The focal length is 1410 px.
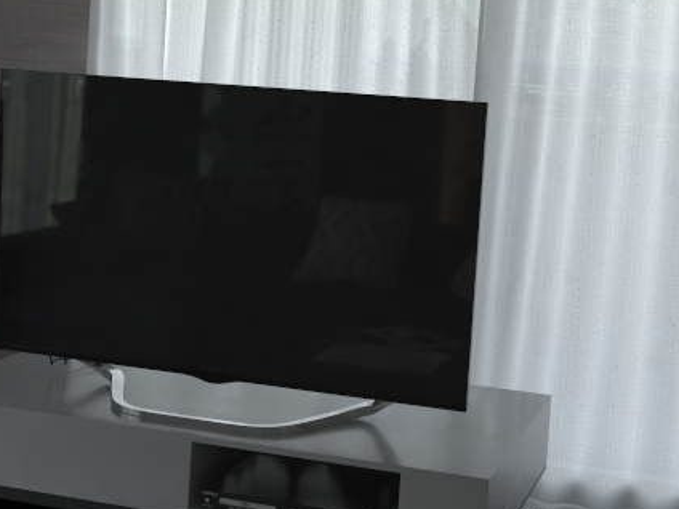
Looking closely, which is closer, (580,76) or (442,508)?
(442,508)

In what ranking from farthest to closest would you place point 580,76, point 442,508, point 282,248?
1. point 580,76
2. point 282,248
3. point 442,508

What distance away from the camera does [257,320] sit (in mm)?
3364

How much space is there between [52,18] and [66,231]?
2.42ft

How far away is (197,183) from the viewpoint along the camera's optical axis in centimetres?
337

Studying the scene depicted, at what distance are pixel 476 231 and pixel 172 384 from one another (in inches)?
38.2

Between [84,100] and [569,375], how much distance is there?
1.86m

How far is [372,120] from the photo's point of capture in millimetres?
3229

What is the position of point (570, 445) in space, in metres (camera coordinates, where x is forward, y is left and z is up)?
(4.53, -0.73, -0.60)

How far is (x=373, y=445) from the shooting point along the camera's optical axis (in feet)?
10.6

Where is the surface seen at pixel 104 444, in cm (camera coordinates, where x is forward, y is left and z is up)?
(329, 54, -43)

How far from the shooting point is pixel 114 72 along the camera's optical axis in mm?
4871

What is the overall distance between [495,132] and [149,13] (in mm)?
1280

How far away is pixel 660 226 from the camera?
4.40m

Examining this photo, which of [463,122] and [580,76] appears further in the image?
[580,76]

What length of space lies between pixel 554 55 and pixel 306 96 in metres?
1.42

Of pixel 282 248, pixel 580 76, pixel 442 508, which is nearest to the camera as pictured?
pixel 442 508

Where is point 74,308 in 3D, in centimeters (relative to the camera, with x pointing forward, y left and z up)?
(350, 65, -13)

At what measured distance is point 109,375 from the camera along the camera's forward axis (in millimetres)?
3646

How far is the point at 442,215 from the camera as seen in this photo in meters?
3.20

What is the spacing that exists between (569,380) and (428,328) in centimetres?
136

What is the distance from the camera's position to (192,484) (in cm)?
325

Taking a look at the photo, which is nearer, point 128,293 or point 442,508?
point 442,508
